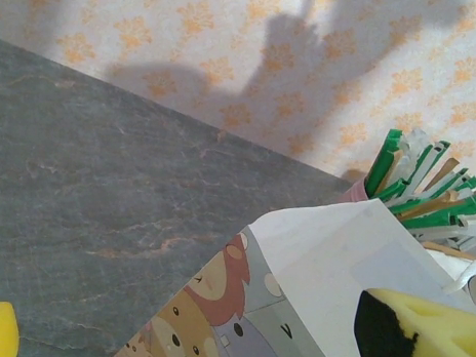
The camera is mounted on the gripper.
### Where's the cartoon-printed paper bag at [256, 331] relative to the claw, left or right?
right

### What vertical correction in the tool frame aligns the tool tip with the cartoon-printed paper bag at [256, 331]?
down: 6.6cm

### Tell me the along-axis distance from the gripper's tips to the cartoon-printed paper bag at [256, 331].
about 5.2cm

